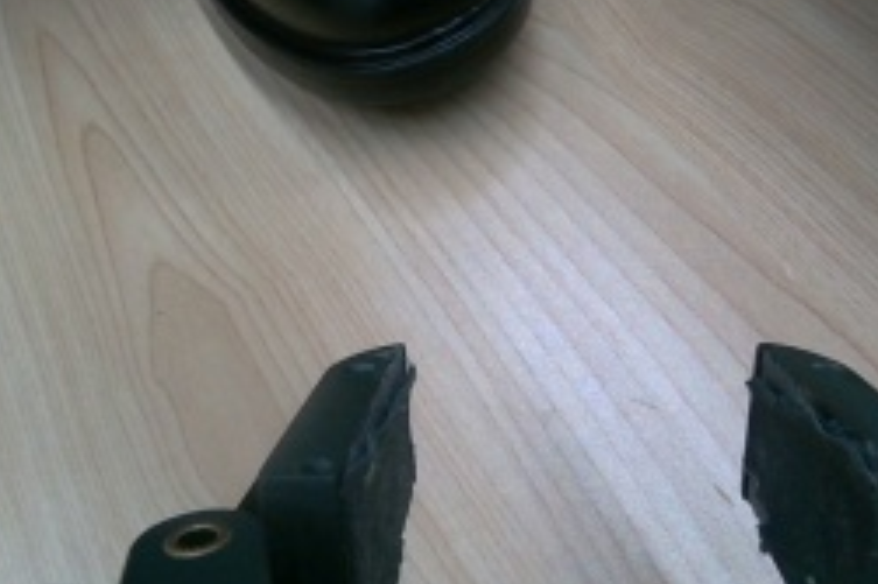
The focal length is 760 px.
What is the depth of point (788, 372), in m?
0.091
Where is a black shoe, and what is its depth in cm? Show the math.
Location: (379, 22)
Edges: (239, 24), (519, 24)
Size in the image = 519 − 239 = 280 px
Actual size ≈ 7.3 cm
Depth = focal length × actual size ÷ size in the image = 760 × 7.3 ÷ 280 = 19.8 cm
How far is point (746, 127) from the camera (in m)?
0.201
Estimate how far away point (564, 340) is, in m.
0.178
